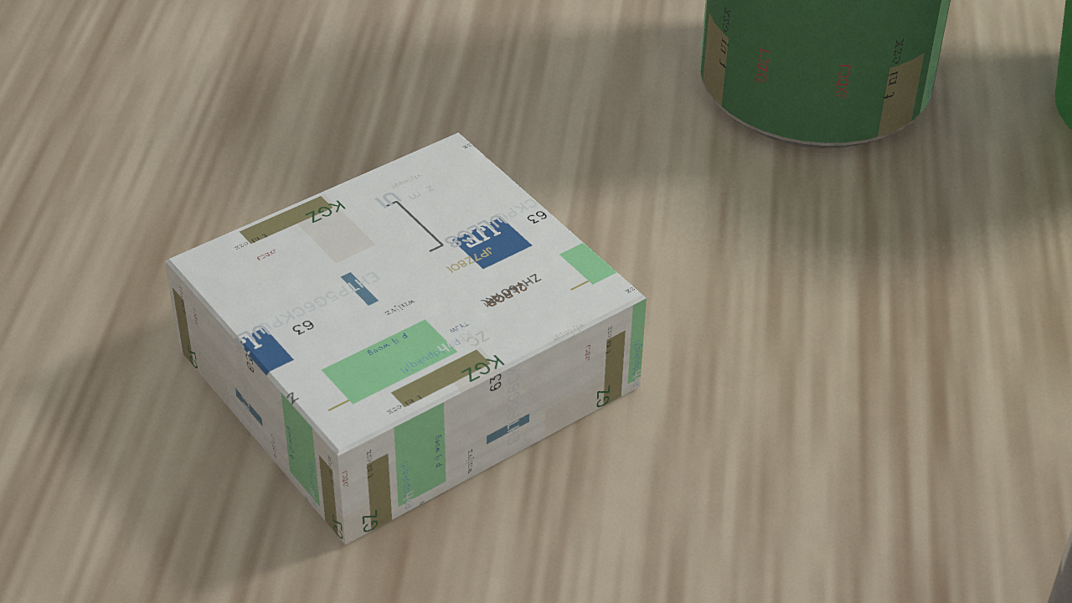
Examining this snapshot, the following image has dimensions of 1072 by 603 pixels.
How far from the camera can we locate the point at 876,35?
484mm

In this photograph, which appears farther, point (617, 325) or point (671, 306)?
point (671, 306)

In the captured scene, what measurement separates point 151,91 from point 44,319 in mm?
94

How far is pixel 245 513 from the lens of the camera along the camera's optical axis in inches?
16.35

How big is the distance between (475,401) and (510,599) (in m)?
0.043

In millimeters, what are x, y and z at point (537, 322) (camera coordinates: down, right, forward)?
(5, 0, 417)

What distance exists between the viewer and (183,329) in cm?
44.2

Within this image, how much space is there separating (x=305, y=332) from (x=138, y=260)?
0.267ft

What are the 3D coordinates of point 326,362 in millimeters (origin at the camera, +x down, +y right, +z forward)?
(13, -46, 407)

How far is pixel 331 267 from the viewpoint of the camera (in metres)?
0.430

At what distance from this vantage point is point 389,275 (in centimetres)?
42.8

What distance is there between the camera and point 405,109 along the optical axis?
52.4cm

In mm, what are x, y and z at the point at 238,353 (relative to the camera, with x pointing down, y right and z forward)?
(11, -66, 415)

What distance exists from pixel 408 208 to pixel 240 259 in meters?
0.042

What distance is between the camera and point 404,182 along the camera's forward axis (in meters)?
0.453

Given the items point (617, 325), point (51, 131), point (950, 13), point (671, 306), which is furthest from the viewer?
point (950, 13)

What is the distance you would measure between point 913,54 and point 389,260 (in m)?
0.159

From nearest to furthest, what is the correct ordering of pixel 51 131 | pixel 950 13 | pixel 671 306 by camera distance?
pixel 671 306
pixel 51 131
pixel 950 13

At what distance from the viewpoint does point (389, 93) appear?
0.529 metres

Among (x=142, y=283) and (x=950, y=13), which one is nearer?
(x=142, y=283)

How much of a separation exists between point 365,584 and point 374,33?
0.671 ft

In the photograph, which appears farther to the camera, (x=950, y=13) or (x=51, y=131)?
(x=950, y=13)

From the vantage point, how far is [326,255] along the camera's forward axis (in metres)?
0.433
